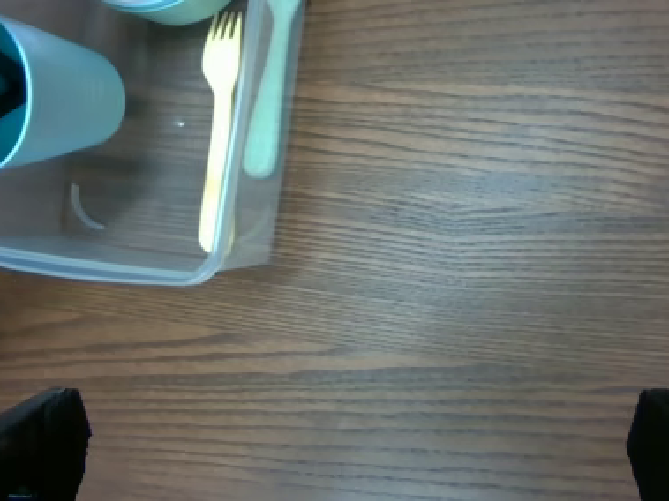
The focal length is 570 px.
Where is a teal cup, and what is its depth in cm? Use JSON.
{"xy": [66, 119], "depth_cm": 29.1}
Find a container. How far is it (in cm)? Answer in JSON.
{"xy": [85, 216], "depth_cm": 39.5}
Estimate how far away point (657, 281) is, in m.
0.31
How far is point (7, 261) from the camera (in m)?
0.29
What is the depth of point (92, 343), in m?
0.38
